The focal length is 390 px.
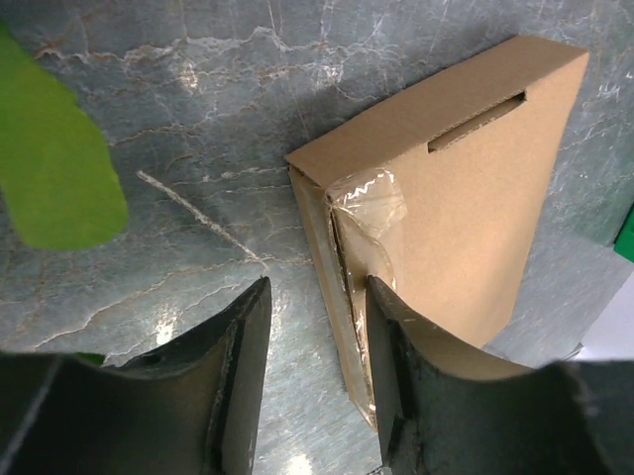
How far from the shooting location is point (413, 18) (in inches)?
5.52

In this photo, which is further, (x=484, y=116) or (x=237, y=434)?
(x=484, y=116)

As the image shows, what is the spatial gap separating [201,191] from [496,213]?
0.13 meters

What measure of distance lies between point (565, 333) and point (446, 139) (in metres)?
0.59

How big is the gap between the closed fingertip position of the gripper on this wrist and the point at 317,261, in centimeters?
2.2

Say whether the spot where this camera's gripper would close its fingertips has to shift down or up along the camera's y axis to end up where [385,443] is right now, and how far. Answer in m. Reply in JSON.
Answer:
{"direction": "down", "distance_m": 0.033}

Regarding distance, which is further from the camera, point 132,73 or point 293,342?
point 293,342

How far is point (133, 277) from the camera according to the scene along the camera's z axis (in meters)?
0.13

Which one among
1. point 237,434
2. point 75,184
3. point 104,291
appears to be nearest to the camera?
point 237,434

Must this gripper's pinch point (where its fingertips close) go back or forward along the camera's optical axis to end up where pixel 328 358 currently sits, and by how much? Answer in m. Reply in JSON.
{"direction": "forward", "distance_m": 0.085}

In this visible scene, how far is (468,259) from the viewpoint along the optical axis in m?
0.19

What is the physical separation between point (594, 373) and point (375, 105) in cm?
13.2

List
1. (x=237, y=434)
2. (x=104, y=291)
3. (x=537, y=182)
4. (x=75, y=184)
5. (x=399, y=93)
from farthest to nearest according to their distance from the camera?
(x=537, y=182) > (x=399, y=93) > (x=104, y=291) > (x=75, y=184) > (x=237, y=434)

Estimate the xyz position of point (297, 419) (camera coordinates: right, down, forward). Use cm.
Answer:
(-1.7, 11.9, 25.3)

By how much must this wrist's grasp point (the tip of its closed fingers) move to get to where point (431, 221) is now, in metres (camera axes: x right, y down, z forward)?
(0.045, -0.026, 0.004)

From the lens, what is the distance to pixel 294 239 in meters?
0.17

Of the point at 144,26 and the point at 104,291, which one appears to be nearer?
the point at 144,26

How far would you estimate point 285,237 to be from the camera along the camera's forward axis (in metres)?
0.16

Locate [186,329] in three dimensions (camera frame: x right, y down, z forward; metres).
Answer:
(-0.056, 0.037, 0.159)

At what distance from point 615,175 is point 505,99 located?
283mm

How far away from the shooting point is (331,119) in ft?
0.47

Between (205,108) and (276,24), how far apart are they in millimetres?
33

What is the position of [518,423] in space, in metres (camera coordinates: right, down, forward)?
(0.020, 0.019, 0.039)

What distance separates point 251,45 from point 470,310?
0.614 ft

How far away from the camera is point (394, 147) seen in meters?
0.13

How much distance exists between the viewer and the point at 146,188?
0.391 feet

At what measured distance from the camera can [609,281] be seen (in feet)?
1.87
